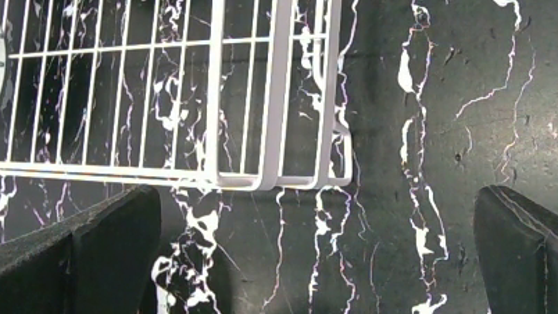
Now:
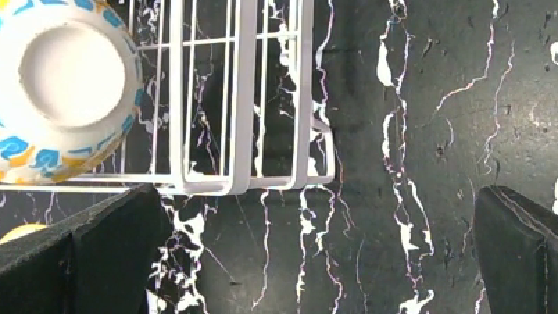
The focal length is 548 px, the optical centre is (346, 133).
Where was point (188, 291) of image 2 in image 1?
[198, 287]
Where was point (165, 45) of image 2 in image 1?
[190, 42]
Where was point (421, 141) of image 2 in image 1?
[439, 147]
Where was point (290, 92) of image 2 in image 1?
[311, 94]
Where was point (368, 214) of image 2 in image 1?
[384, 217]
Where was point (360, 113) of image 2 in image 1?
[379, 117]
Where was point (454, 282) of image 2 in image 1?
[468, 287]
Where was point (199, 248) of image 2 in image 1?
[211, 244]
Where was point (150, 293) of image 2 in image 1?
[160, 289]
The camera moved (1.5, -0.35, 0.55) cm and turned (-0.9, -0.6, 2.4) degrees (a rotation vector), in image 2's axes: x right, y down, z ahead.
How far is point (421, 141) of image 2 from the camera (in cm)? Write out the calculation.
In image 1: (439, 147)
Lens distortion: small
Corrected for the turn = (439, 147) rotated by (0.9, 0.6, -2.4) degrees = (445, 134)
Parallax in x = 445 - 421 = 24 px
Pixels from centre = 445 - 346 = 99 px
Depth = (focal length * move right - pixels from centre * move ahead) / parallax = (548 * 1.5 - 99 * 0.55) / 24 = (822 - 54.45) / 24 = 767.55 / 24 = 32.0 cm
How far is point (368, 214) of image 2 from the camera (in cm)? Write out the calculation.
In image 1: (384, 217)
Lens distortion: small
Corrected for the turn = (384, 217) rotated by (0.9, 0.6, -2.4) degrees = (393, 206)
Parallax in x = 393 - 368 = 25 px
Pixels from centre = 393 - 346 = 47 px
Depth = (focal length * move right - pixels from centre * move ahead) / parallax = (548 * 1.5 - 47 * 0.55) / 25 = (822 - 25.85) / 25 = 796.15 / 25 = 31.8 cm
